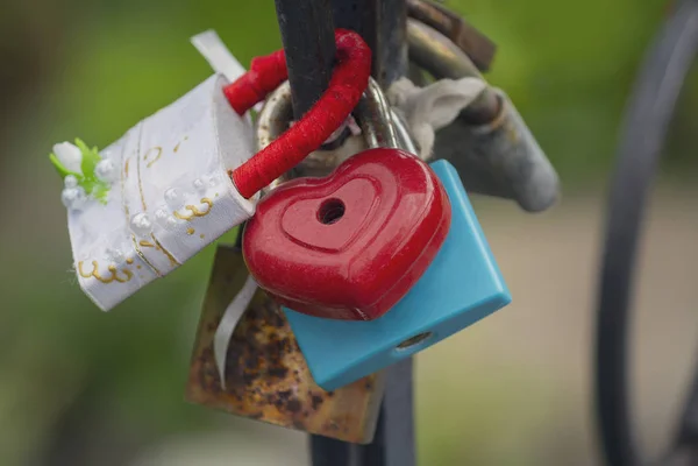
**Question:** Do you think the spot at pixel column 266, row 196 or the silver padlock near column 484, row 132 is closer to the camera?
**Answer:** spot at pixel column 266, row 196

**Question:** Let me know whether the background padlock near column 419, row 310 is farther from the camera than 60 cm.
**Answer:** no

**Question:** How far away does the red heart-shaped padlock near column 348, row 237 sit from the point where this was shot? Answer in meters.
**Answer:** 0.259

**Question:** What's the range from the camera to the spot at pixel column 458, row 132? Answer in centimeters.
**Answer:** 32.5

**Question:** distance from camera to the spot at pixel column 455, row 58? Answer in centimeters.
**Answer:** 31.8

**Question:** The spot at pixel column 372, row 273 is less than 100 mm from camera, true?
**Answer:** no

